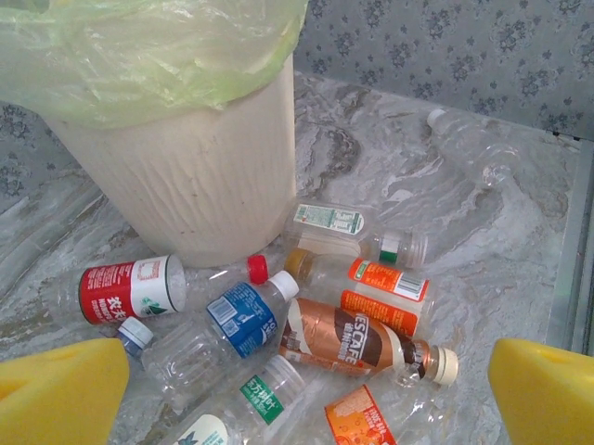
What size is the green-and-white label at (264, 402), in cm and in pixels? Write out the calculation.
True span ~ 3.8 cm
Endpoints: (249, 381), (276, 417)
Span in pixels = sqrt((276 - 249)**2 + (417 - 381)**2) = 45 px
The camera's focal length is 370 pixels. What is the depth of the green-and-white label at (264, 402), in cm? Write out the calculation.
Distance from the camera = focal length * true span / span in pixels = 370 * 3.8 / 45 = 31.2 cm
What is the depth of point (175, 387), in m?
0.32
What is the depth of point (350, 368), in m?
0.33
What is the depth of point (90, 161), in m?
0.31
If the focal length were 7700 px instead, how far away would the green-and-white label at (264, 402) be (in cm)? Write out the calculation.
Distance from the camera = focal length * true span / span in pixels = 7700 * 3.8 / 45 = 650.2 cm
